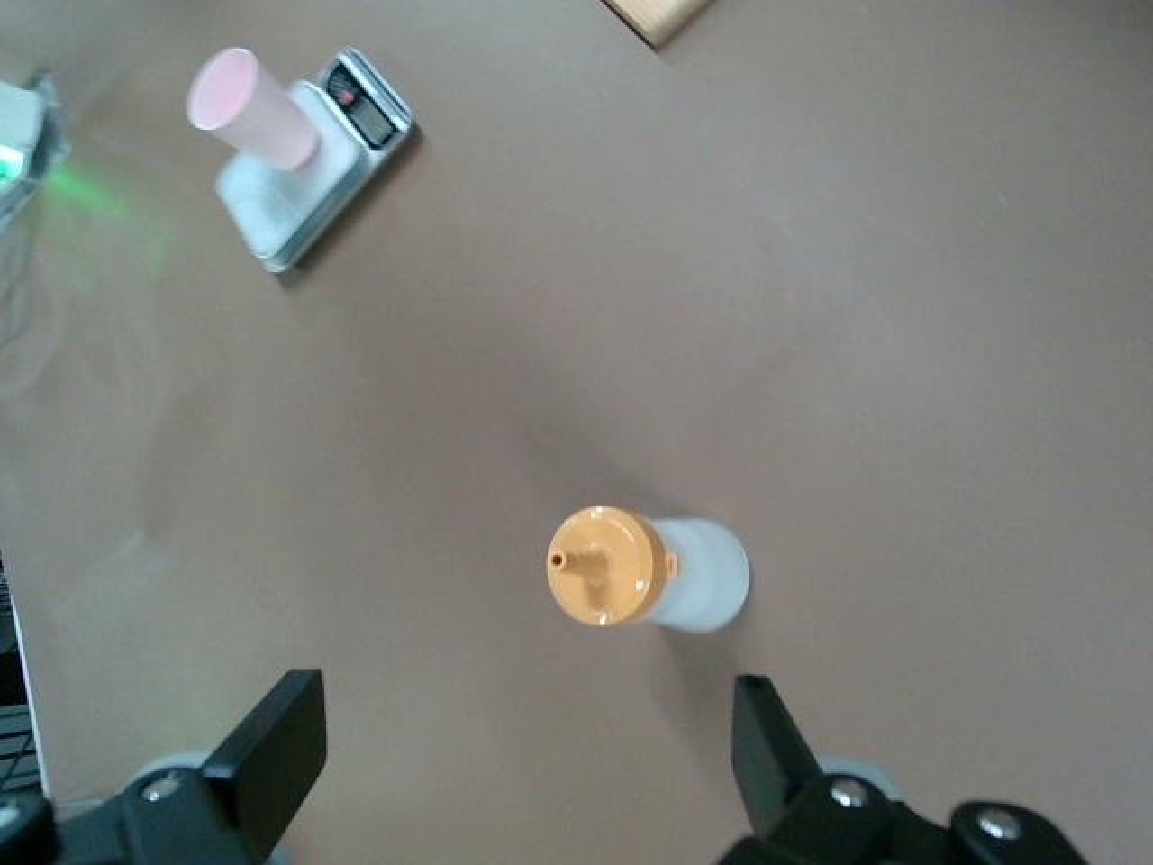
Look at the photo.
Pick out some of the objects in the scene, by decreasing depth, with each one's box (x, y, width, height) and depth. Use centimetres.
1. silver digital scale: [216, 49, 197, 223], 65.2 cm
2. pink cup: [186, 47, 133, 124], 57.6 cm
3. bottle with orange lid: [546, 506, 205, 127], 30.8 cm

